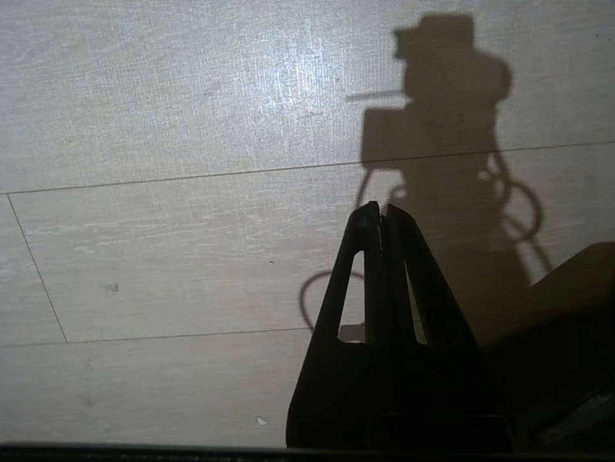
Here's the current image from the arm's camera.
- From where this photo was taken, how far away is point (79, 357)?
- 56.1cm.
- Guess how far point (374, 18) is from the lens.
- 37.5cm.
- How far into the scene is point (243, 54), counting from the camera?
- 40.0cm.
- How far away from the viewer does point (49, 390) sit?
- 59.1cm.
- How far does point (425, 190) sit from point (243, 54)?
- 22.2cm.
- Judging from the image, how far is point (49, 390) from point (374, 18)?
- 61.7cm.
